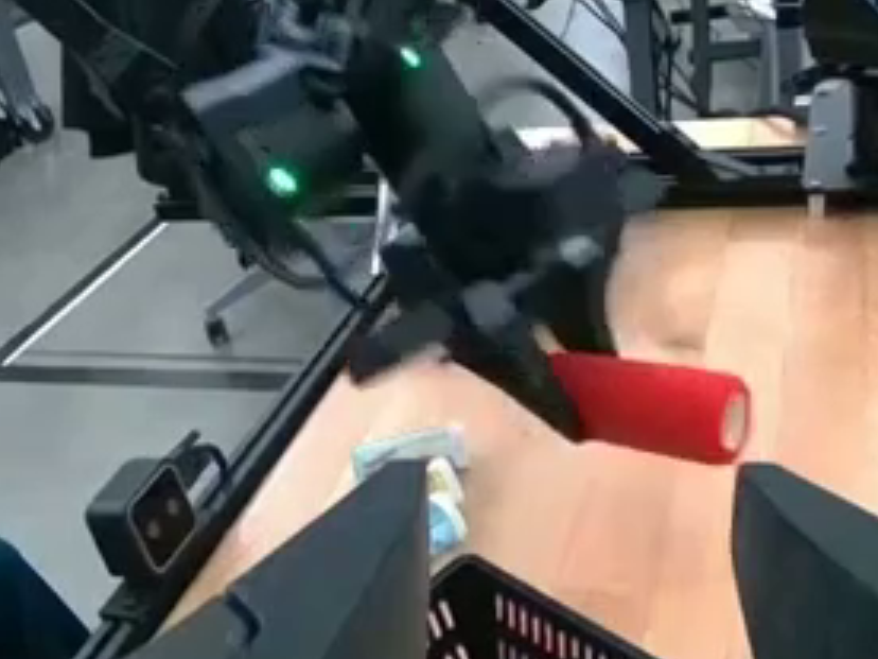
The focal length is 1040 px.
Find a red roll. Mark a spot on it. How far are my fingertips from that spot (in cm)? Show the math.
Where the fingertips would meet: pixel (598, 508), depth ≈ 10.9 cm
Red roll: pixel (669, 412), depth ≈ 46.2 cm
Forward = object depth − fingertip depth = 46.2 − 10.9 = 35.3 cm
Right of the fingertips ≈ 6.6 cm
Down from the fingertips ≈ 1.7 cm
Total distance = √(forward² + right² + down²) = √(35.3² + 6.6² + 1.7²) = 36.0 cm
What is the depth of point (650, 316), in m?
0.680
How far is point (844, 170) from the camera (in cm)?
77.7
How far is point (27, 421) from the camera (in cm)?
228.0
